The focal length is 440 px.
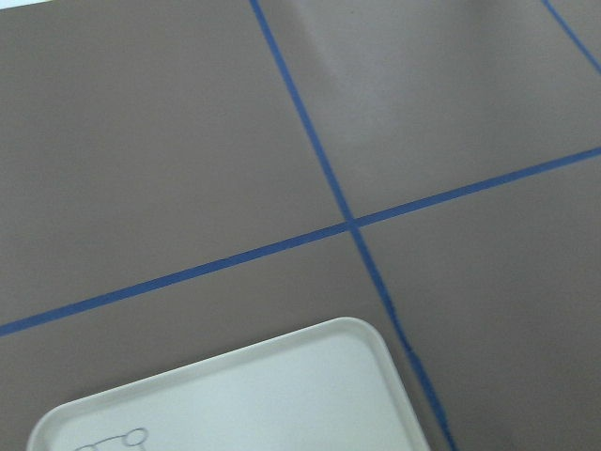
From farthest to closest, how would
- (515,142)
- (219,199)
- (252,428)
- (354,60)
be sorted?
(354,60), (515,142), (219,199), (252,428)

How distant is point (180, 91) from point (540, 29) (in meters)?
0.481

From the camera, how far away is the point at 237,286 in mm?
419

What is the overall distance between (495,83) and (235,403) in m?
0.474

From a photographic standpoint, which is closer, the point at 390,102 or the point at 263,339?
the point at 263,339

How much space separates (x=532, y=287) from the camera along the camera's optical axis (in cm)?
43.8

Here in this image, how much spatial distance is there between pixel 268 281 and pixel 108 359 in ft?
0.514

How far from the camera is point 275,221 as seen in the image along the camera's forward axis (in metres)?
0.448

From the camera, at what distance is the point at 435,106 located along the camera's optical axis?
520 mm

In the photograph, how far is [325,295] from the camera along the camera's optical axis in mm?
420

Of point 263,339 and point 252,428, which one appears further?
point 263,339

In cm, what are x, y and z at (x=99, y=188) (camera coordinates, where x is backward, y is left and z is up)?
(-44.9, 20.8, 4.1)

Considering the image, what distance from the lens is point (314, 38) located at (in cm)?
55.0

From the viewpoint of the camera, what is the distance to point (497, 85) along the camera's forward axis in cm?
54.0

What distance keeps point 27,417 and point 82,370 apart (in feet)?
0.176

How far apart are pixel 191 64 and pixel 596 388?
0.544 m

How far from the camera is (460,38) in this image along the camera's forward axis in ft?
1.859

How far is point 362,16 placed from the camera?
0.571 meters

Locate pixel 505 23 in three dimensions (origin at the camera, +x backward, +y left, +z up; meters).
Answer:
(-0.584, -0.275, 0.274)

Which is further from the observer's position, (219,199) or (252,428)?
(219,199)

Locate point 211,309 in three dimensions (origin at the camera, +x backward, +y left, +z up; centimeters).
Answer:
(-40.8, 8.3, -7.6)

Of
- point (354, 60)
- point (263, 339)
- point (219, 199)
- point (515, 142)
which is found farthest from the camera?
point (354, 60)

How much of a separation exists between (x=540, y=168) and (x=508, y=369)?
233 mm
